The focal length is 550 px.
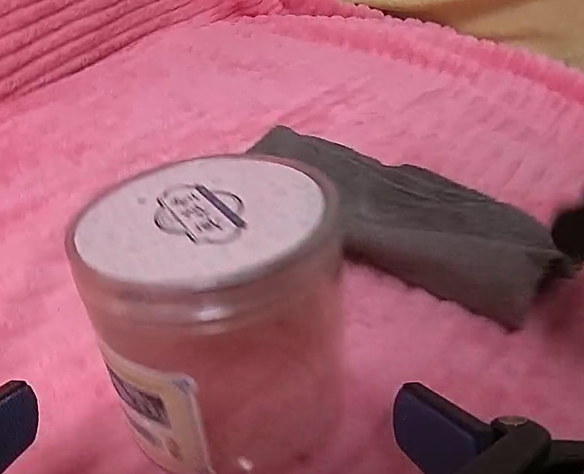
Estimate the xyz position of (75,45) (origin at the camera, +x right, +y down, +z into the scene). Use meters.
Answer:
(-0.209, -0.193, 0.507)

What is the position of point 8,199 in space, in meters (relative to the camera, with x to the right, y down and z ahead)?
(-0.189, -0.027, 0.345)

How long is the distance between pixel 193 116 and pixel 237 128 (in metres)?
0.043

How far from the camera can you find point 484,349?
0.231 m

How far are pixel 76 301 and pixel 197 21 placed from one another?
468 millimetres

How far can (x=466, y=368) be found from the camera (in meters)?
0.223

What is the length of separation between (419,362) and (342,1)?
20.27 inches

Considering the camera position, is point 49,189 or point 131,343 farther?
point 49,189

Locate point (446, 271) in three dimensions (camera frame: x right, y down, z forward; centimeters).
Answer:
(7.0, 1.5, 24.9)

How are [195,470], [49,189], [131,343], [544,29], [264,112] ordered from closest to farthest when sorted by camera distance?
[131,343], [195,470], [49,189], [264,112], [544,29]

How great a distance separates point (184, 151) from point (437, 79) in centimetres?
23.7

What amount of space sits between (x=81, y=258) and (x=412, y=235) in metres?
0.166

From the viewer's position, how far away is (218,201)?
0.537 ft

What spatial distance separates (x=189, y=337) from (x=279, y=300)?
0.025m

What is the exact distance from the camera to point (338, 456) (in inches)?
7.62

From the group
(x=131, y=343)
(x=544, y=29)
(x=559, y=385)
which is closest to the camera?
(x=131, y=343)

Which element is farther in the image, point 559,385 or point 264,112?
point 264,112

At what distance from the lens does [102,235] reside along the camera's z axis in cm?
15.3

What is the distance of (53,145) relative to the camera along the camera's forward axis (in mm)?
405

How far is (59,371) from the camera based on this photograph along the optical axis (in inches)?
8.99

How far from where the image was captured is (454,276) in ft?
0.811

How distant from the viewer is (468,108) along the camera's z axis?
42.4 cm

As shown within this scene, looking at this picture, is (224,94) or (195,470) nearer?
(195,470)
